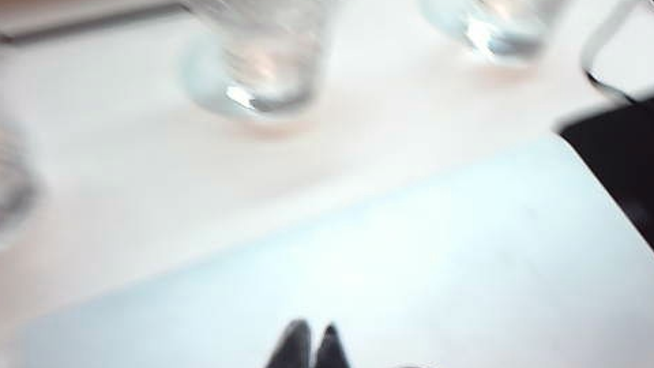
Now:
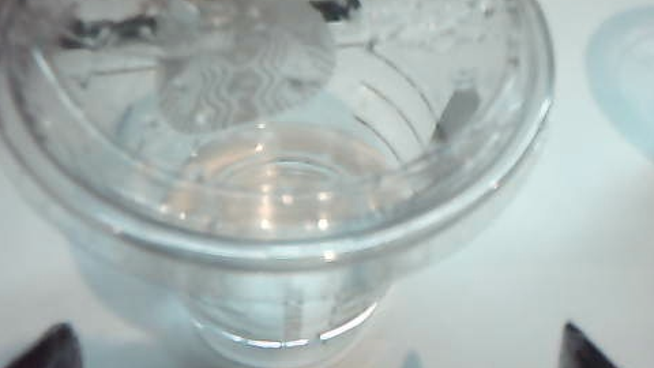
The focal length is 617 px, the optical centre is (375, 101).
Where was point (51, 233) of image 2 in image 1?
[170, 86]
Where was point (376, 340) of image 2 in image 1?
[316, 111]
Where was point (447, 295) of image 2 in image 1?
[346, 93]
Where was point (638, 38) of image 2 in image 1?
out of view
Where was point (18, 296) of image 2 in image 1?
[163, 108]
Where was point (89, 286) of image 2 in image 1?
[192, 102]
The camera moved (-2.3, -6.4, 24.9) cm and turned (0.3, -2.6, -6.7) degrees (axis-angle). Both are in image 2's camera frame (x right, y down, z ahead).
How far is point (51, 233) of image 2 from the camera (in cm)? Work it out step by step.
In image 1: (170, 86)
Lens distortion: small
Corrected for the turn = (170, 86) rotated by (-0.3, 2.6, 6.7) degrees = (204, 68)
Disparity in y = 68 − 233 = -165 px
Pixels from centre = 68 − 101 = -33 px
Depth = (focal length × move down − pixels from centre × move ahead) ÷ disparity = (617 × (-6.4) − (-33) × 24.9) ÷ (-165) = (-3948.8 − (-821.7)) ÷ (-165) = -3127.1 ÷ (-165) = 19.0 cm
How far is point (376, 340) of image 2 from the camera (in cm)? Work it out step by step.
In image 1: (316, 111)
Lens distortion: small
Corrected for the turn = (316, 111) rotated by (-0.3, 2.6, 6.7) degrees = (343, 109)
Disparity in y = 109 − 340 = -231 px
Pixels from centre = 109 − 101 = 8 px
Depth = (focal length × move down − pixels from centre × move ahead) ÷ disparity = (617 × (-6.4) − 8 × 24.9) ÷ (-231) = (-3948.8 − 199.2) ÷ (-231) = -4148 ÷ (-231) = 18.0 cm
